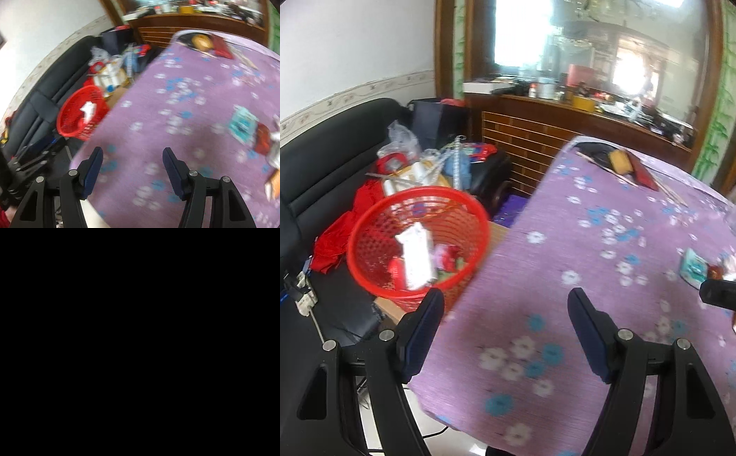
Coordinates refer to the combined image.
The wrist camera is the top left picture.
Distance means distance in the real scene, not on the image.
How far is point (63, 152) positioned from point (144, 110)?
84.1cm

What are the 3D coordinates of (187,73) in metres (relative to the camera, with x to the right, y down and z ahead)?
(0.149, -0.125, 0.338)

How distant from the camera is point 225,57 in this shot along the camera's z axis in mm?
318

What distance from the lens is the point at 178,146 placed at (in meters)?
0.229

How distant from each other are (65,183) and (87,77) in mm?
1207

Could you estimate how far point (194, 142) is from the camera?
222 mm

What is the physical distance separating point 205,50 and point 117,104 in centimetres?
38.7

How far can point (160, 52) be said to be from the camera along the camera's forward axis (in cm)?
99.8

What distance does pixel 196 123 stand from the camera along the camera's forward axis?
24.3 cm

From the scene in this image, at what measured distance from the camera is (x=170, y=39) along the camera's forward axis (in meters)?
0.845

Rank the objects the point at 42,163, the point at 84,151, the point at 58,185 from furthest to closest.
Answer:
the point at 84,151, the point at 42,163, the point at 58,185

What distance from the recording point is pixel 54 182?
0.193 feet

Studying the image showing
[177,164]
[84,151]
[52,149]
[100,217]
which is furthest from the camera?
[84,151]

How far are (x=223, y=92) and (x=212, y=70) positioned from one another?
0.324ft

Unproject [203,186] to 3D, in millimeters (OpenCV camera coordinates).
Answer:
(42, 46, 60)

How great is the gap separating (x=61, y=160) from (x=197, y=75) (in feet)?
3.370

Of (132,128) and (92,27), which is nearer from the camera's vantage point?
(132,128)

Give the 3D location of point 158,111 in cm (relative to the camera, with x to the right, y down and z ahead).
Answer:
(4.6, -0.7, 29.5)

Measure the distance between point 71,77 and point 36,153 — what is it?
106.3 cm

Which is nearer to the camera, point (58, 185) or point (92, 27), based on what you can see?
point (58, 185)

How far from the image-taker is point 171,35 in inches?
31.41

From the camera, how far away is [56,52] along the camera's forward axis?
38.75 inches

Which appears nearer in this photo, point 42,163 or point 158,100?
point 42,163
